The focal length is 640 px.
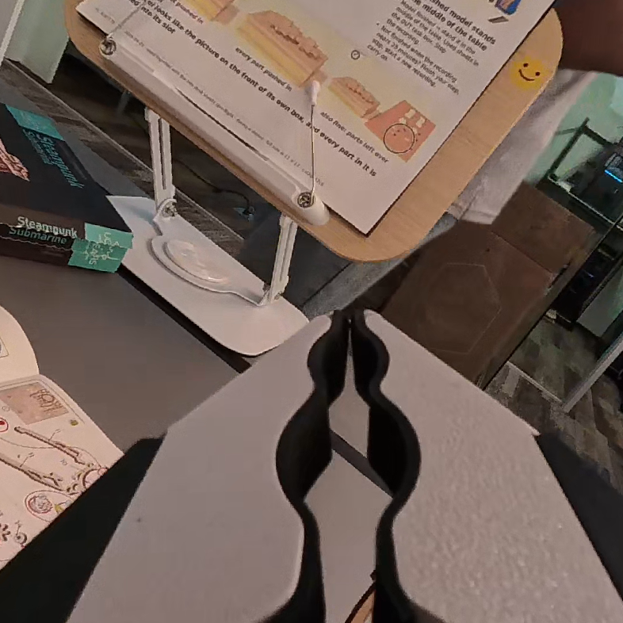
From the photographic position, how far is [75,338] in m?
0.423

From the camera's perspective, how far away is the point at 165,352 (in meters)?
0.464

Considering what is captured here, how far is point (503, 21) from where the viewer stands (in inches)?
18.30

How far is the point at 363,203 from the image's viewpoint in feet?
1.515

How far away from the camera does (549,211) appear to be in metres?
2.674

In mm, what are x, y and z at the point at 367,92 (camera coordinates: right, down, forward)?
(44, -155, 478)

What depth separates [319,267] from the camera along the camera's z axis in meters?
1.029

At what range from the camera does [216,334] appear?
523 mm

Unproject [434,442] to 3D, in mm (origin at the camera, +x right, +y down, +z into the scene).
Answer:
(19, 20, 92)

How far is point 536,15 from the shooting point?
1.510ft

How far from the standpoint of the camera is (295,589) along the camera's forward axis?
0.231ft
